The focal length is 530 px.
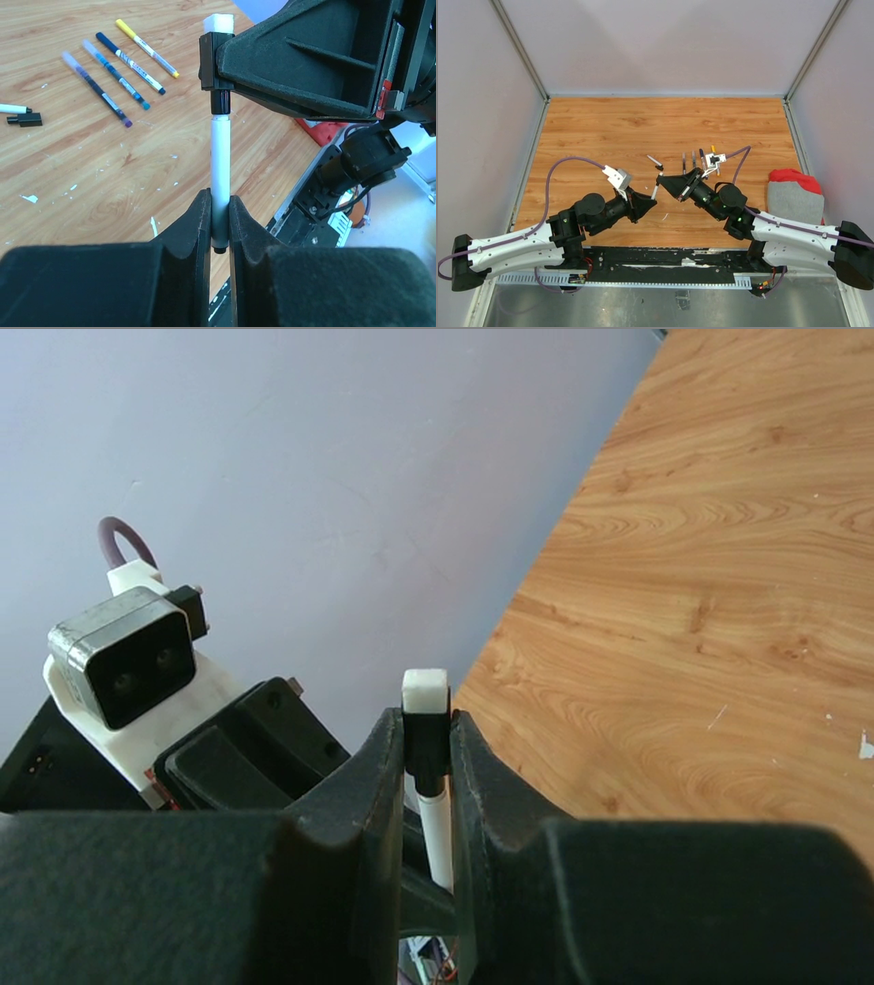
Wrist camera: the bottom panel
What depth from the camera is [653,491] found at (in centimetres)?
57.1

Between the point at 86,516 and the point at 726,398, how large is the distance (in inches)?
28.35

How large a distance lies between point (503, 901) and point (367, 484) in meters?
0.701

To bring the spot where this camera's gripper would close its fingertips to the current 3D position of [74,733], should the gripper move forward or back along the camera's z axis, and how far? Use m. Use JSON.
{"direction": "forward", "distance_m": 0.088}

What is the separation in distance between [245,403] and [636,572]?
496 millimetres

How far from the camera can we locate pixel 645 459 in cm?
61.7

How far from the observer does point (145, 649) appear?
19.6 cm

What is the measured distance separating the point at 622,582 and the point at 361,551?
0.345 metres

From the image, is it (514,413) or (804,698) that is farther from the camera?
(514,413)

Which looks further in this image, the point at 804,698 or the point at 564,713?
the point at 564,713

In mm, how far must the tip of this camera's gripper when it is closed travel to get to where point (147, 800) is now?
120

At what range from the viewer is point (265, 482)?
66.5 centimetres

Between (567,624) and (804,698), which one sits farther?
(567,624)

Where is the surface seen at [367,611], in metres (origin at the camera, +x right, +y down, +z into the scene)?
(-0.090, -0.058, 0.738)

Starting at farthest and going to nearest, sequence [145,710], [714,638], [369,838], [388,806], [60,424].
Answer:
[60,424] → [714,638] → [145,710] → [388,806] → [369,838]

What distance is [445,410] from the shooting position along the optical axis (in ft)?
2.320

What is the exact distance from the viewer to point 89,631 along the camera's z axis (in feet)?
0.604

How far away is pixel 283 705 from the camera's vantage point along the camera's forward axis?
221 millimetres

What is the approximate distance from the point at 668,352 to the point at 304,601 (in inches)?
22.95

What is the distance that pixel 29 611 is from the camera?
62.1 centimetres

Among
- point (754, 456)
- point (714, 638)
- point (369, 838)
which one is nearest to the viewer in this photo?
point (369, 838)

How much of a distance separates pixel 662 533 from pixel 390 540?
352 millimetres

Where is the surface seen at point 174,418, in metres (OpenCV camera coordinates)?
(-0.302, -0.275, 0.617)

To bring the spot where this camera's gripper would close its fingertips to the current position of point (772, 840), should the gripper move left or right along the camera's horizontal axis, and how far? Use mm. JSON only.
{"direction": "right", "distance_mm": 28}

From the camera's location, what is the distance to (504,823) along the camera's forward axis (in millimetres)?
75

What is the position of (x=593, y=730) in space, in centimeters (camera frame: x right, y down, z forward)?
(14.3, 6.9, 47.4)

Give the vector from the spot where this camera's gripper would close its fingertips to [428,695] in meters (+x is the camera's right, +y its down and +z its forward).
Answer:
(0.005, -0.009, -0.018)
